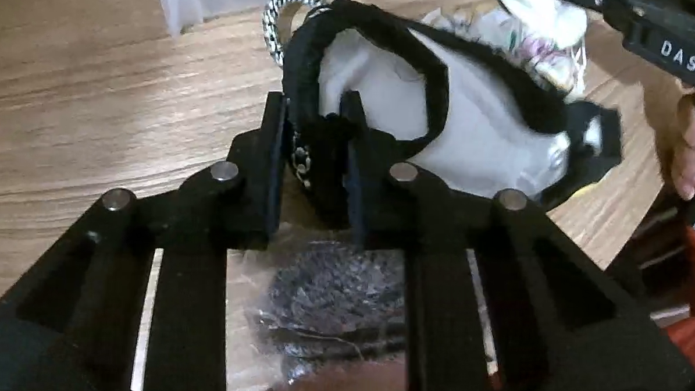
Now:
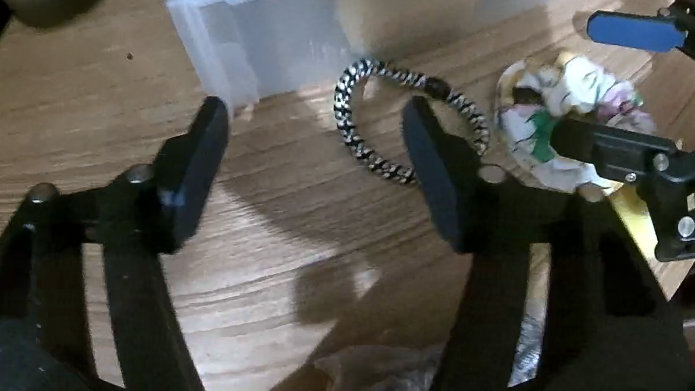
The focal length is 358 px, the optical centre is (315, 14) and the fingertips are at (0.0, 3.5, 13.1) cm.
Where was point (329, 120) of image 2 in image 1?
[260, 40]
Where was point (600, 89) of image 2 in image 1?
[516, 36]
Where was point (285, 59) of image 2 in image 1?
out of view
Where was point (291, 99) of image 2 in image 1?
[230, 21]
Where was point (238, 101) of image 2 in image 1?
[186, 17]
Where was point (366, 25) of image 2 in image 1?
out of view
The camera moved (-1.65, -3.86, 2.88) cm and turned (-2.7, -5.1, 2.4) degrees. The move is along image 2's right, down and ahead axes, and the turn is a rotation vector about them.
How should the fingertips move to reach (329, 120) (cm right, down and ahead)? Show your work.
Match in image 1: (260, 40)
Lens distortion: small
Without the rotation = (260, 40) rotated by (2.7, 5.1, -2.4) degrees = (293, 25)
Parallax in y = 25 - 120 = -95 px
Pixels from centre = 25 - 14 = 11 px
Depth = (focal length * move down - pixels from centre * move ahead) / parallax = (358 * (-3.86) - 11 * 2.88) / (-95) = (-1381.88 - 31.68) / (-95) = -1413.56 / (-95) = 14.9 cm
Right of the camera = (x - centre x) * depth / focal length = (329 - 315) * 14.9 / 358 = 0.6 cm
Down from the camera = (y - centre y) * depth / focal length = (120 - 14) * 14.9 / 358 = 4.4 cm
From the fingertips = (right, down, depth) - fingertips = (0.6, 4.4, 14.9) - (0.0, 3.5, 13.1) = (0.6, 0.9, 1.8) cm
Would the fingertips close on that exact spot? maybe
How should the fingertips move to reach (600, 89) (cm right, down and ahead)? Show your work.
Match in image 1: (516, 36)
Lens distortion: too large to triangulate
Depth by eye: about 12.9 cm
Right of the camera: about 13.8 cm
Down from the camera: about 3.6 cm
From the fingertips = (right, down, depth) - fingertips = (13.8, 3.6, 12.9) - (0.0, 3.5, 13.1) = (13.8, 0.1, -0.2) cm
Would the fingertips close on that exact spot? no
